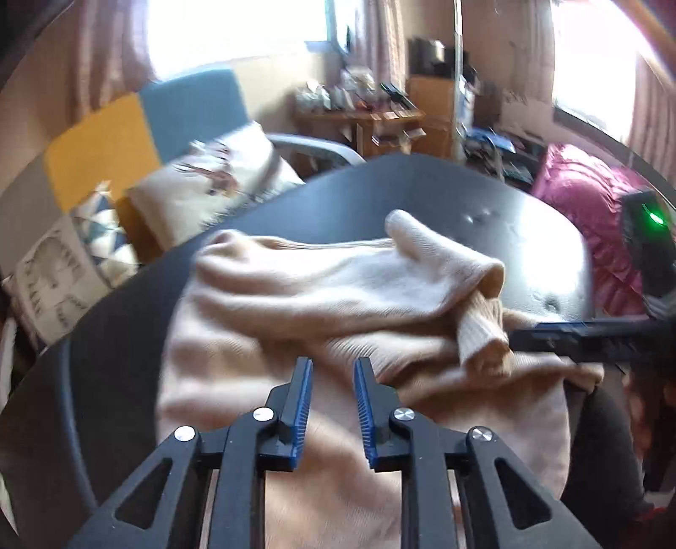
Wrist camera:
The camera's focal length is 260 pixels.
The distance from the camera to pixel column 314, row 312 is 22.3 centimeters.
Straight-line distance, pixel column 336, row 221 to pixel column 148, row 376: 34.8 centimeters.
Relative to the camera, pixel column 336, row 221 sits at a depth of 40.5 centimeters.
